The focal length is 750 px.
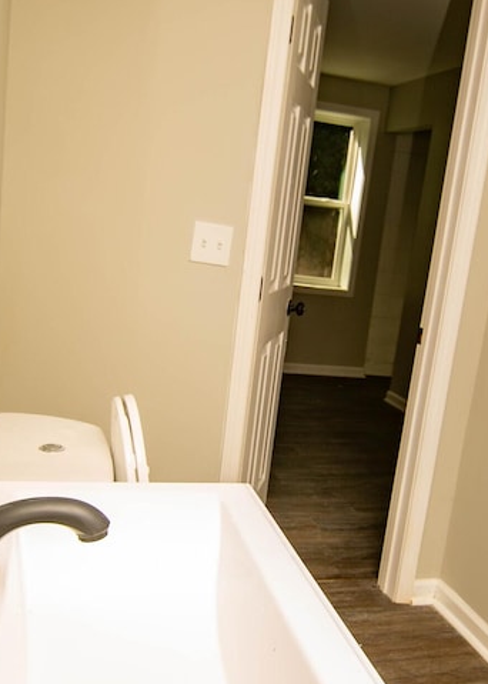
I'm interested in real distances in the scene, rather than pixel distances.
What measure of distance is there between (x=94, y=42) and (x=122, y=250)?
0.58 meters

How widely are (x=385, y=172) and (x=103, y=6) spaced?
456cm

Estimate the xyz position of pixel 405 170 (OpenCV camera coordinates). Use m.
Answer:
(1.37, -1.43, 6.45)

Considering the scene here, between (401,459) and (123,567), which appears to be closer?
(123,567)

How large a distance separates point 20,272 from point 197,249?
541 mm

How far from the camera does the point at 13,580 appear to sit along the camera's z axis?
0.93 metres

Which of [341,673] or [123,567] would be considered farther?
[123,567]

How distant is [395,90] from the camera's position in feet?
20.9

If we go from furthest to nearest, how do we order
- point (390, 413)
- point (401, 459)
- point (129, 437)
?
point (390, 413) → point (401, 459) → point (129, 437)

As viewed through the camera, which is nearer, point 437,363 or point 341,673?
point 341,673

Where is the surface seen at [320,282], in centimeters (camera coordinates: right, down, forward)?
(68, -52, 668)

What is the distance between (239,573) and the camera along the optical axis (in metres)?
1.06

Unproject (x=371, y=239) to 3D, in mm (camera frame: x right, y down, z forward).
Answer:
(1101, -869, 6517)

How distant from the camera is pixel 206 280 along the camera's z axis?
95.3 inches

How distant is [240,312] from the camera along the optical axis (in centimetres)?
246

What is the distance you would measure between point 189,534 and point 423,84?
5.44 meters

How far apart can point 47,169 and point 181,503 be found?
1.39 meters

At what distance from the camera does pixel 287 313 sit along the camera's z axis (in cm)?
311

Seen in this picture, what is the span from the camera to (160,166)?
2341mm

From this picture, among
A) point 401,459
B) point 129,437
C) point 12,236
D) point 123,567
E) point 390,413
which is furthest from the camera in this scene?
point 390,413

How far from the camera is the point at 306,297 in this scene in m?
6.53

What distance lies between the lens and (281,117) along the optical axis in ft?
7.97

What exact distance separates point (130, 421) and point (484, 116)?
1684 mm
